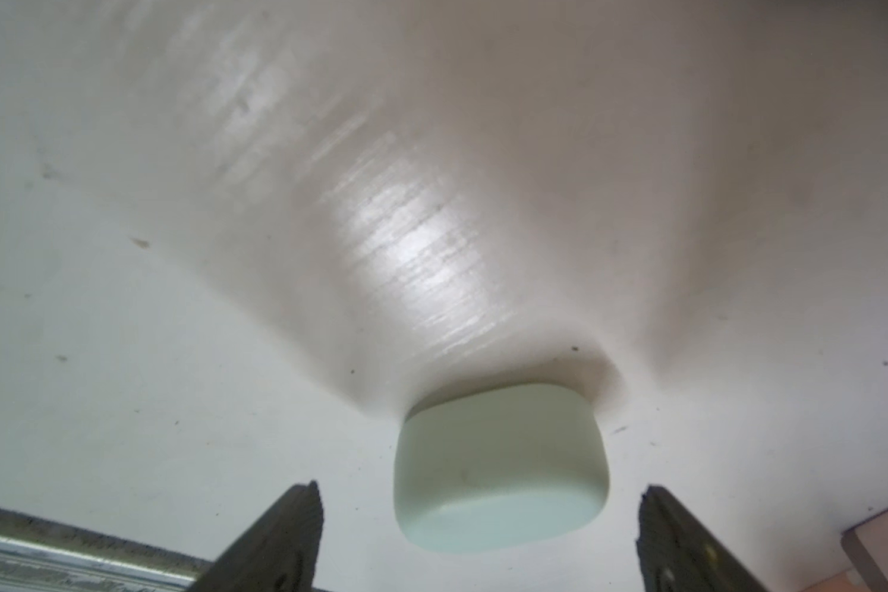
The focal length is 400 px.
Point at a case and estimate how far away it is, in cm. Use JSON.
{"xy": [500, 468], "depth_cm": 9.4}
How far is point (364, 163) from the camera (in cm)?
6.9
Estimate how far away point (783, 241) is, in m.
0.09
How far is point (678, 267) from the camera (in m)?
0.09
